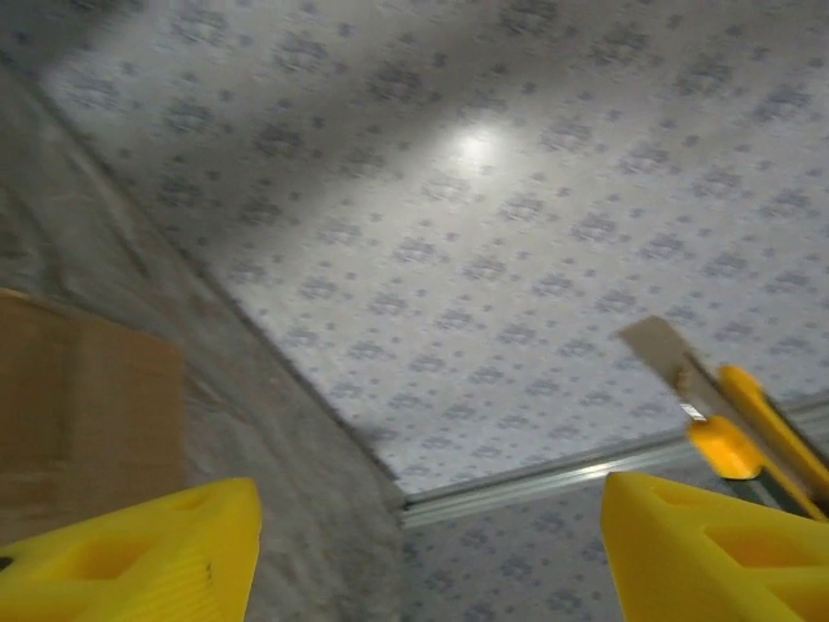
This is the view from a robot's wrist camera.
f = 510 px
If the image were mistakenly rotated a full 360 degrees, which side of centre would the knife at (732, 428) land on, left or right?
right
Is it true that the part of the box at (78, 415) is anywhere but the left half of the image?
no
